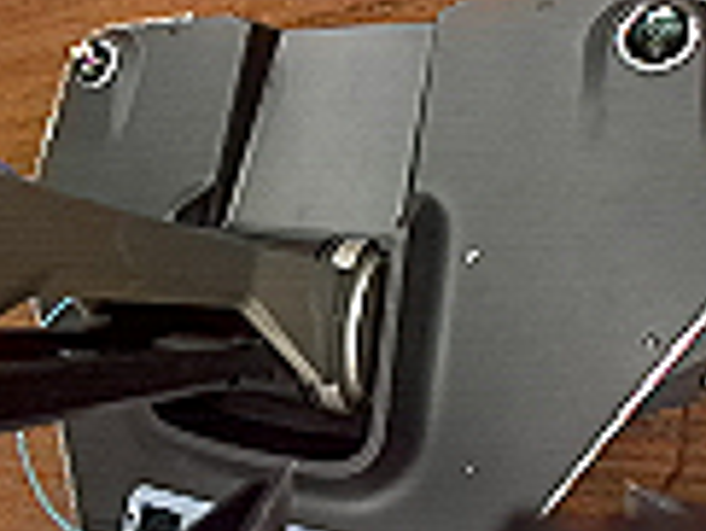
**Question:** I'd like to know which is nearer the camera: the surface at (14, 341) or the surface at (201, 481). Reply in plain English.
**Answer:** Between the surface at (14, 341) and the surface at (201, 481), the one closer to the camera is the surface at (14, 341).

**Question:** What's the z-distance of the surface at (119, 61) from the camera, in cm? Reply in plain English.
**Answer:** In camera coordinates, the surface at (119, 61) has a depth of 57.2cm.

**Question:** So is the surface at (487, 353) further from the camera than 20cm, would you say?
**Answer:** yes

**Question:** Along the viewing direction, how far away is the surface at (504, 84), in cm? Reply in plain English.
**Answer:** The surface at (504, 84) sits 43.4cm from the camera.

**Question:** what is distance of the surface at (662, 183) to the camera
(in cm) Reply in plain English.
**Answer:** From the viewpoint of this photo, the surface at (662, 183) is 37.8cm away.

